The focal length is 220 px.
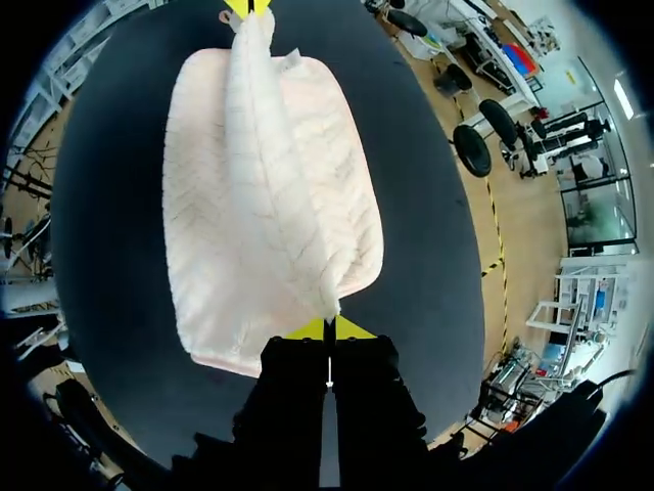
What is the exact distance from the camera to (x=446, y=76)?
1107mm

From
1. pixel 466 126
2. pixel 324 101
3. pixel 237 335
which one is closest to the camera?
pixel 237 335

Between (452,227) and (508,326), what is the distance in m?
1.98

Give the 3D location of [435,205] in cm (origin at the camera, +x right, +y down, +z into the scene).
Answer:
(14.5, -5.4, 27.4)

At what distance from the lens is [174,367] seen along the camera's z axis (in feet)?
0.56

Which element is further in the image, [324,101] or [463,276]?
[463,276]

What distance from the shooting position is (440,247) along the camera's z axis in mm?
272

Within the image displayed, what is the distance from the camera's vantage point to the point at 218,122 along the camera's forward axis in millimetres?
172

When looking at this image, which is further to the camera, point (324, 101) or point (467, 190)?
point (467, 190)

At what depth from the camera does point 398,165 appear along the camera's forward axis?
26.1 cm

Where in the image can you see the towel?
(267, 205)

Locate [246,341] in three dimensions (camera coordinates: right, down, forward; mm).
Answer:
(-75, 86, 165)

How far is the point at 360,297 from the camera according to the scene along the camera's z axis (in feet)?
0.77

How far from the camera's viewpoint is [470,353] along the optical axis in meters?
0.29

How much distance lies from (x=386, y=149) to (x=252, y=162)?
178 millimetres

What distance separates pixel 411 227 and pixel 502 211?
5.758 feet

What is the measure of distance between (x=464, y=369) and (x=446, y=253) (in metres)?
0.23

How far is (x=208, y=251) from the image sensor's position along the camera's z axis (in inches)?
6.86
